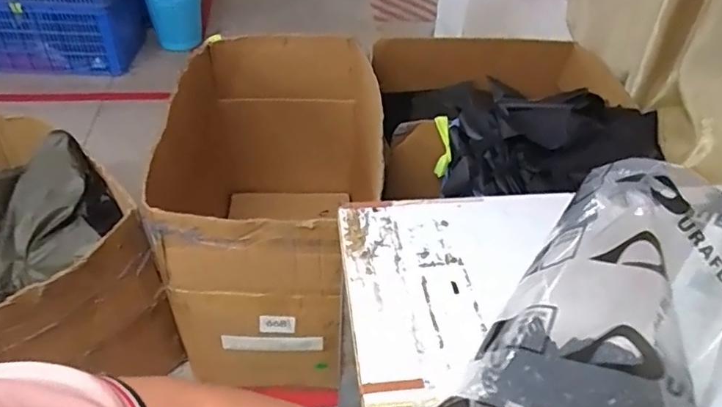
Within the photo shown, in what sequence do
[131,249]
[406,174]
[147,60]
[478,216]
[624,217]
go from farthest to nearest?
[147,60] → [406,174] → [131,249] → [478,216] → [624,217]

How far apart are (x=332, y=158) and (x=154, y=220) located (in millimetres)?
867

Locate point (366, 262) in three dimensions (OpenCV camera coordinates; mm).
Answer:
(7, 71, 651)

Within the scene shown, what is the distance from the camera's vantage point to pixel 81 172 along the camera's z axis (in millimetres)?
1081

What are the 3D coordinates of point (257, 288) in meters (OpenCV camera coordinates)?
(-0.197, 0.163, 1.031)

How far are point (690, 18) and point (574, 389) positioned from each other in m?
1.02

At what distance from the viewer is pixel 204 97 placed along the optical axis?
1.40 m

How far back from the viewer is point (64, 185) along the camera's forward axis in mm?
1059

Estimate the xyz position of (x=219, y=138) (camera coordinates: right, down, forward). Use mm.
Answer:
(-410, -186, 1550)

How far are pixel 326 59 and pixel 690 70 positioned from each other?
0.84 meters

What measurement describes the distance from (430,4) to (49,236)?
6.729 feet

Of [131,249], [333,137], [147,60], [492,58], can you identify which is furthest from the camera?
[147,60]

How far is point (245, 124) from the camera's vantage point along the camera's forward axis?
5.179ft

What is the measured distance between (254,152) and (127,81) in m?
0.83

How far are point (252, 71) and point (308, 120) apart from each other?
0.23 metres

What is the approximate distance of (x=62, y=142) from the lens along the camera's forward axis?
1114 millimetres

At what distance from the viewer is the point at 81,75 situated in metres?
2.20

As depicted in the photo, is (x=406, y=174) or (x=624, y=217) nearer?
(x=624, y=217)

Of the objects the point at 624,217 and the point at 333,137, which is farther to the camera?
the point at 333,137

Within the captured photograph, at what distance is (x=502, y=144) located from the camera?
1.00 m

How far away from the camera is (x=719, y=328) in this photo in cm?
52.2

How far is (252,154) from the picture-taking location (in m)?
1.67

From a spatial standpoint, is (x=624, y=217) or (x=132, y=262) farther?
(x=132, y=262)
